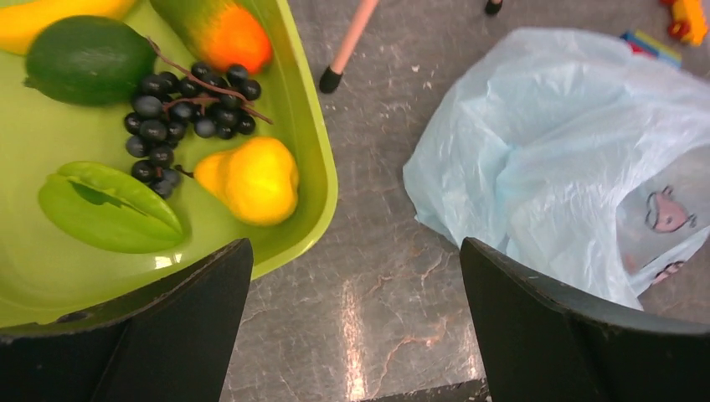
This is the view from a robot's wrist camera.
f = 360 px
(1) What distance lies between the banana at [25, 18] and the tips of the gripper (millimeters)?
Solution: 327
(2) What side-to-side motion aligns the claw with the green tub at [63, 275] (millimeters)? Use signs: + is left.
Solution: 228
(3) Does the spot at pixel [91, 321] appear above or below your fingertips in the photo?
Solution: below
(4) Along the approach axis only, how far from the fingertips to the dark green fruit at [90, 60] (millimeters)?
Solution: 166
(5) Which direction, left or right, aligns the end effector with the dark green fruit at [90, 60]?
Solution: left
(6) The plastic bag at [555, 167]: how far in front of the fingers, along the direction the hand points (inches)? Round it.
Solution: 5
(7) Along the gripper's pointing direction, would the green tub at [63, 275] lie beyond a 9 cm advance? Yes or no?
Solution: no
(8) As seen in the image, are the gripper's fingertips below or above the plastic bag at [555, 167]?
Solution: below
